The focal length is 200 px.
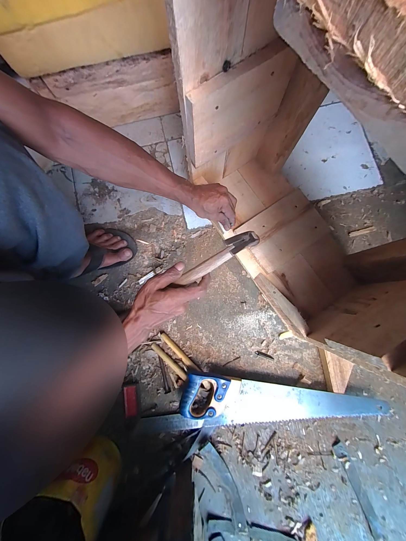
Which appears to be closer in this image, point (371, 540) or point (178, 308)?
point (178, 308)

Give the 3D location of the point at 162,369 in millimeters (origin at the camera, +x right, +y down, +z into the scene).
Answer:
(-105, 259, 523)

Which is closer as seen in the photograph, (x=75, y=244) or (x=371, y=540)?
(x=75, y=244)

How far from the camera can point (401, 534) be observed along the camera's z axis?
0.45 meters

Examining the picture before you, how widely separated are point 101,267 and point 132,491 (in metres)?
0.57

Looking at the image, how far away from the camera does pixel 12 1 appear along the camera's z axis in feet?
1.14

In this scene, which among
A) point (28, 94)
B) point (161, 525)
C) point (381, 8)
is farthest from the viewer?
point (161, 525)

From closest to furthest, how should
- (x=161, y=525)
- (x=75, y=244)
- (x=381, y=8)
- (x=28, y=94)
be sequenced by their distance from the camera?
1. (x=381, y=8)
2. (x=28, y=94)
3. (x=75, y=244)
4. (x=161, y=525)

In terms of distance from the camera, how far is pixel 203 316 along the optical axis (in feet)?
1.80

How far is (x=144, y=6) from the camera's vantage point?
0.39 meters

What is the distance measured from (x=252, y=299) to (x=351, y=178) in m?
0.45

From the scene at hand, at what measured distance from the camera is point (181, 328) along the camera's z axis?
54.1cm

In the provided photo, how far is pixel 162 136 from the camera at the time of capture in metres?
0.62

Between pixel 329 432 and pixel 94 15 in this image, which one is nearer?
pixel 94 15

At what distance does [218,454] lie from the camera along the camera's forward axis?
0.48m

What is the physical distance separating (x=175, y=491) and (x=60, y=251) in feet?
1.82

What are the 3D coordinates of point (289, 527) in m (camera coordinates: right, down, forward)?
(0.196, 0.582, 0.456)

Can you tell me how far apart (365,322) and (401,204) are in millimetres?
506

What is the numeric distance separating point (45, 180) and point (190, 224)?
367mm

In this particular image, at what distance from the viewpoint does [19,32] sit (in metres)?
0.38

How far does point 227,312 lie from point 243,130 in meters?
0.42

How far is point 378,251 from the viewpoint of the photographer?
42.7 centimetres

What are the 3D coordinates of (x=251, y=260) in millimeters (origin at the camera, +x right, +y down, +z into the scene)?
(132, -26, 545)
